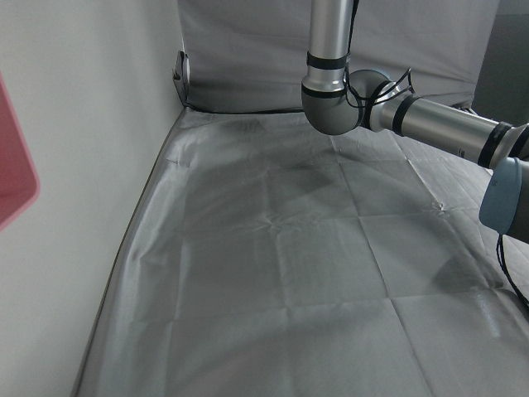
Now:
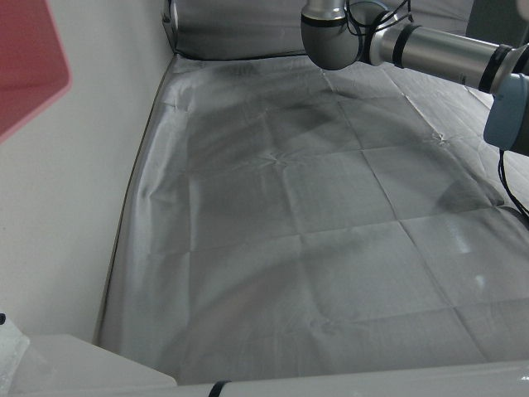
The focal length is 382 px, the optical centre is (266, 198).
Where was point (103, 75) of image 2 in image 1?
[102, 142]
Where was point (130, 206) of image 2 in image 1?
[119, 269]
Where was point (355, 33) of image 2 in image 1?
[354, 105]
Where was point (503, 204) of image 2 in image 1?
[502, 286]
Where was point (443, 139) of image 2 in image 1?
[443, 209]
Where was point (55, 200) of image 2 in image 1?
[34, 276]
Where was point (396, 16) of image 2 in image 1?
[397, 87]
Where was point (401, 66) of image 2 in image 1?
[401, 134]
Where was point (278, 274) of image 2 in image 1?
[260, 353]
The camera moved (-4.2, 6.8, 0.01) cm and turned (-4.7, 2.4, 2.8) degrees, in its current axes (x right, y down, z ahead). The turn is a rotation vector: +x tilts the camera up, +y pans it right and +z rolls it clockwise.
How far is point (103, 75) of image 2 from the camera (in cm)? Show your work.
Same point in image 1: (102, 142)
Lens distortion: small
Without the rotation = (102, 142) rotated by (4.7, -2.4, -2.8) degrees = (77, 117)
Shift in y = 117 − 75 = 42 px
Pixels from centre = 117 − 198 = -81 px
Depth = (focal length × move down − pixels from centre × move ahead) / shift = (382 × 6.8 − (-81) × 0.01) / 42 = (2597.6 − (-0.81)) / 42 = 2598.41 / 42 = 61.9 cm
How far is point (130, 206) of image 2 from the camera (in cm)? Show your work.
Same point in image 1: (119, 269)
Lens distortion: small
Without the rotation = (119, 269) rotated by (4.7, -2.4, -2.8) degrees = (105, 245)
Shift in y = 245 − 206 = 39 px
Pixels from centre = 245 − 198 = 47 px
Depth = (focal length × move down − pixels from centre × move ahead) / shift = (382 × 6.8 − 47 × 0.01) / 39 = (2597.6 − 0.47) / 39 = 2597.13 / 39 = 66.6 cm
